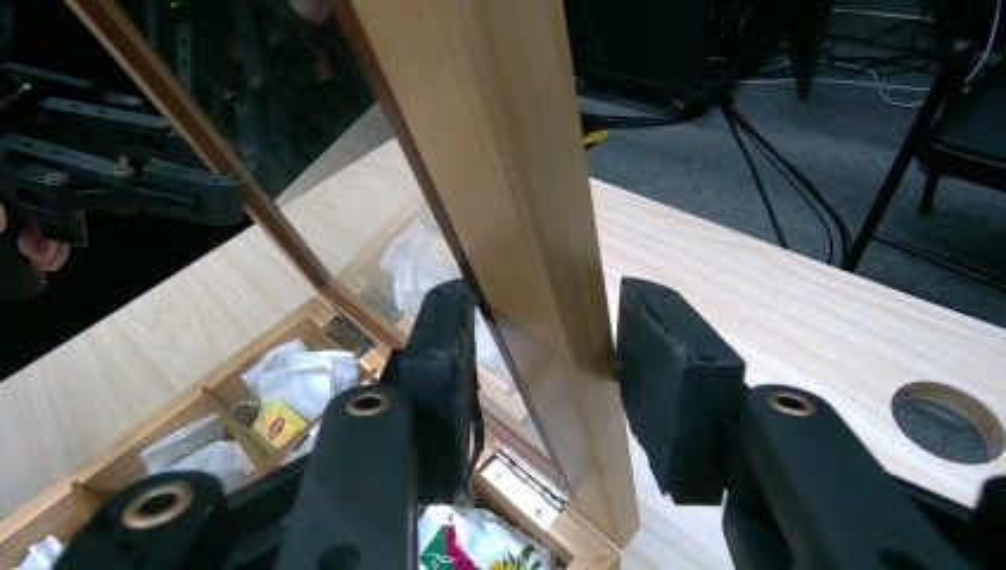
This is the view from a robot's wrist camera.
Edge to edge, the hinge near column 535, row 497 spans 0.016 m.
